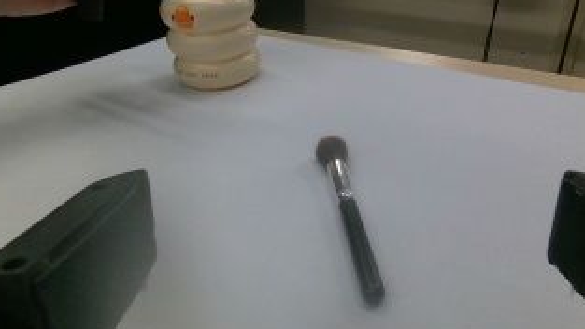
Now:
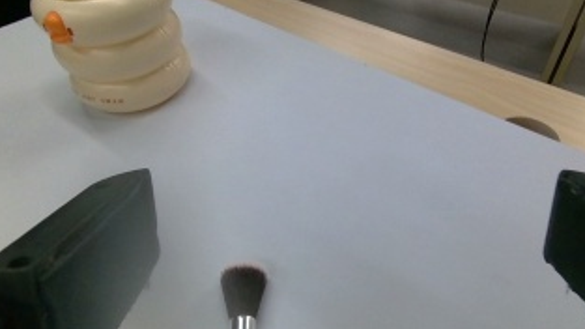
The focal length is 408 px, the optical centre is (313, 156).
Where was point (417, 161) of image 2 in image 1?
[440, 99]
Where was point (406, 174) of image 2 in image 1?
[433, 105]
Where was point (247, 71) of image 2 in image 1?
[301, 67]
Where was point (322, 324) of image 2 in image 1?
[389, 170]
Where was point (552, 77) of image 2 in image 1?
hidden
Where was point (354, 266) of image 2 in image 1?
[405, 145]
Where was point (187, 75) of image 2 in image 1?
[258, 70]
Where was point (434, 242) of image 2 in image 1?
[461, 132]
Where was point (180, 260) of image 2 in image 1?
[277, 151]
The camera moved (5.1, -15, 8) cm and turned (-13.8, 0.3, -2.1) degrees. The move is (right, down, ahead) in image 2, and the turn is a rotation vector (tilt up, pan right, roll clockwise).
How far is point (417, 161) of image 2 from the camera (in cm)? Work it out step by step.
In image 1: (440, 99)
Lens distortion: small
Corrected for the turn = (440, 99) rotated by (13.8, -0.3, 2.1) degrees = (450, -1)
Shift in y = -1 - 161 = -162 px
Pixels from centre = -1 - 156 = -157 px
Depth = (focal length × move down - pixels from centre × move ahead) / shift = (408 × (-15) - (-157) × 8) / (-162) = (-6120 - (-1256)) / (-162) = -4864 / (-162) = 30.0 cm
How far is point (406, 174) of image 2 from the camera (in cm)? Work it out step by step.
In image 1: (433, 105)
Lens distortion: small
Corrected for the turn = (433, 105) rotated by (13.8, -0.3, 2.1) degrees = (442, 5)
Shift in y = 5 - 174 = -169 px
Pixels from centre = 5 - 156 = -151 px
Depth = (focal length × move down - pixels from centre × move ahead) / shift = (408 × (-15) - (-151) × 8) / (-169) = (-6120 - (-1208)) / (-169) = -4912 / (-169) = 29.1 cm
